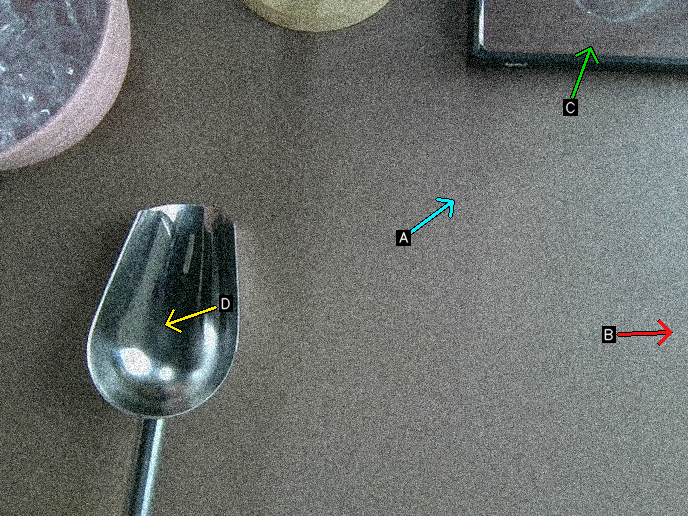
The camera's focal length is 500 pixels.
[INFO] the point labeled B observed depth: 37.0 cm
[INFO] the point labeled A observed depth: 37.4 cm
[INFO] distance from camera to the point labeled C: 37.2 cm
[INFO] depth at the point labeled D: 34.7 cm
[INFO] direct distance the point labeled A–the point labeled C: 15.4 cm
